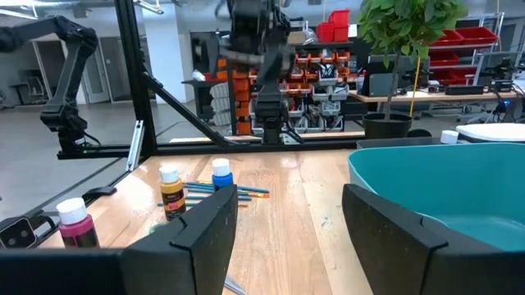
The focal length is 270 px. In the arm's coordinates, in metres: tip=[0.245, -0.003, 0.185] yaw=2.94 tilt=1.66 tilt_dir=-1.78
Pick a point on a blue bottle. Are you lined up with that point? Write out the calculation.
Blue bottle: pixel (223, 176)
Where the gripper would land if it went straight down: below the image
Error right in the image ~ -0.078 m
Error up in the image ~ 0.291 m
Image right, in the arm's axes = (cos(yaw), sin(yaw)) = (cos(2.94), sin(2.94)) = (-0.980, 0.200)
Image up, in the arm's axes = (-sin(yaw), cos(yaw)) = (-0.200, -0.980)
Move = error right * image right + error up * image up = -0.078 * (-0.980, 0.200) + 0.291 * (-0.200, -0.980) = (0.018, -0.301) m
Target = tip + move = (0.245, -0.003) + (0.018, -0.301) = (0.263, -0.304) m
Distance to move = sqrt(0.018**2 + (-0.301)**2) = 0.302 m
Lined up (within 0.02 m)? 0.302 >= 0.02, so no
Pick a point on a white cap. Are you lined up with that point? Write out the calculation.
White cap: pixel (71, 209)
Where the gripper would land if it went straight down: below the image
Error right in the image ~ -0.202 m
Error up in the image ~ 0.132 m
Image right, in the arm's axes = (cos(yaw), sin(yaw)) = (cos(2.94), sin(2.94)) = (-0.980, 0.200)
Image up, in the arm's axes = (-sin(yaw), cos(yaw)) = (-0.200, -0.980)
Move = error right * image right + error up * image up = -0.202 * (-0.980, 0.200) + 0.132 * (-0.200, -0.980) = (0.172, -0.170) m
Target = tip + move = (0.245, -0.003) + (0.172, -0.170) = (0.417, -0.173) m
Distance to move = sqrt(0.172**2 + (-0.170)**2) = 0.242 m
Lined up (within 0.02 m)? 0.242 >= 0.02, so no
